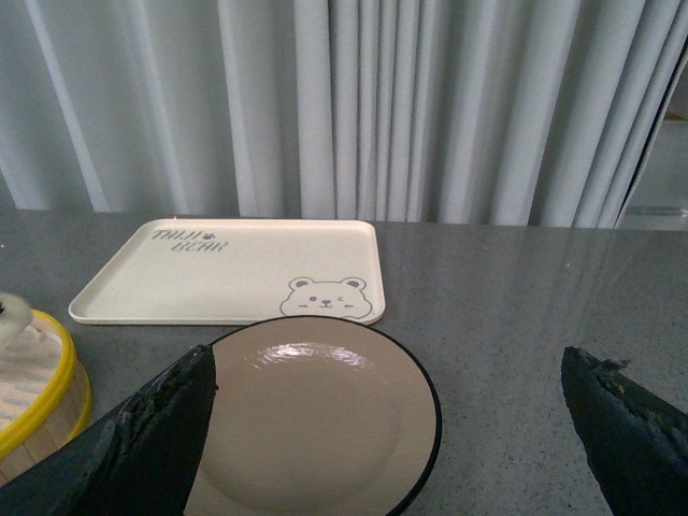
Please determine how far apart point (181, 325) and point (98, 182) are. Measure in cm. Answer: 38.8 cm
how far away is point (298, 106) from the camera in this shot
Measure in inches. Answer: 25.6 in
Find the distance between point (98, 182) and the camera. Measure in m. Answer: 0.724 m
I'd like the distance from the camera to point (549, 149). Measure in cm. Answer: 68.8 cm
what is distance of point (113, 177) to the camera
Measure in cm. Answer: 73.7 cm
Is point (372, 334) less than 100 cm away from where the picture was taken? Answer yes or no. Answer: Yes
